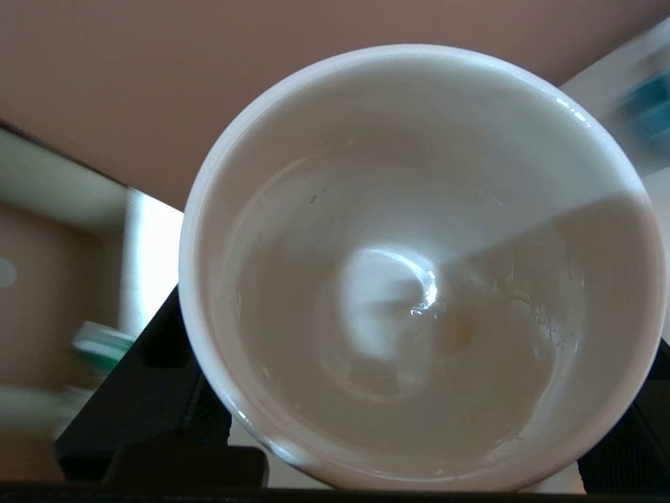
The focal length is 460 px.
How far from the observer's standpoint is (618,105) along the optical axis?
1.138 feet

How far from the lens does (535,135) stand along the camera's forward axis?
0.096 metres

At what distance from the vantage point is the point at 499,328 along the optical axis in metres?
0.119

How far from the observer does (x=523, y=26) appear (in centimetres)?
36.7

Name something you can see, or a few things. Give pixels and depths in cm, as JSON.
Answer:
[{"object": "cup", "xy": [422, 266], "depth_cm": 13.7}]

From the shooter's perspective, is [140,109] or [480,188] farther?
[140,109]

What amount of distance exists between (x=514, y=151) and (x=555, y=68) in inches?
14.86

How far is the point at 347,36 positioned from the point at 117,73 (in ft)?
0.572

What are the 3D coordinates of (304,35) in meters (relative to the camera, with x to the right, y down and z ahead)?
(-0.022, -0.161, 0.343)

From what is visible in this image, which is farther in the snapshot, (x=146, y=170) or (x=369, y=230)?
(x=146, y=170)

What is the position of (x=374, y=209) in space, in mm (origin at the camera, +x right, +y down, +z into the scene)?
(11, -12, 130)

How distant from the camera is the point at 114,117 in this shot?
381 millimetres

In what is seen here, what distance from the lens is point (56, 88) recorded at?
0.348 m

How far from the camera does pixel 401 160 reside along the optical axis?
11.7 centimetres

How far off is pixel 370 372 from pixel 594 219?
0.233ft

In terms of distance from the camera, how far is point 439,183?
121 mm

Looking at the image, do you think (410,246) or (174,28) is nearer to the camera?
(410,246)

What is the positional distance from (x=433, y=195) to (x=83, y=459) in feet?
0.318
